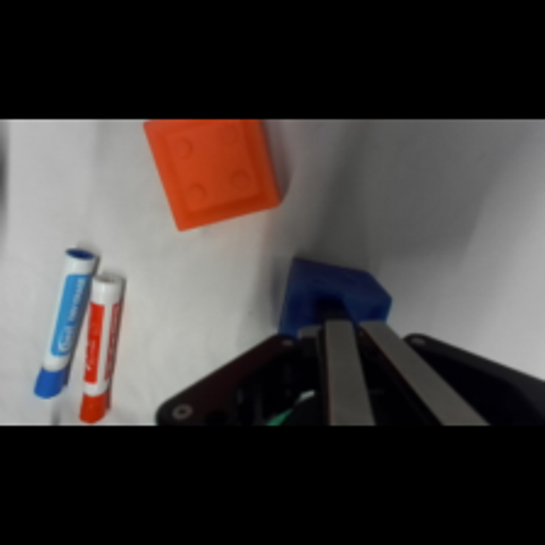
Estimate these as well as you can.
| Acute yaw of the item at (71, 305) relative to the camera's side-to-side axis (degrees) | 68 |
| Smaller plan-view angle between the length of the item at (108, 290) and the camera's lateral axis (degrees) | 76 |
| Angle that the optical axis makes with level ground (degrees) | 76 |
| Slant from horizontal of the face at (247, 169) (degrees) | 3 |
